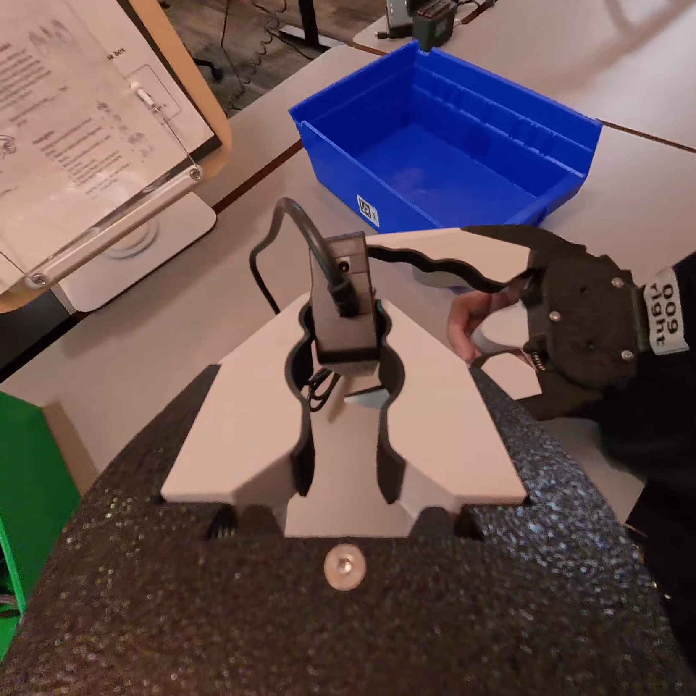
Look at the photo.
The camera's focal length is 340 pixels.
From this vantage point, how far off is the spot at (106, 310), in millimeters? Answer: Depth: 442 millimeters.
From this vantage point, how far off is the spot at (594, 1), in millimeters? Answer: Depth: 626 millimeters.
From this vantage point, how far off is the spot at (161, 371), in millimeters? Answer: Depth: 394 millimeters.
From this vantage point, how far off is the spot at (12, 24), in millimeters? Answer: Depth: 276 millimeters.
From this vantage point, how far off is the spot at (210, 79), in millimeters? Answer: Depth: 2056 millimeters.
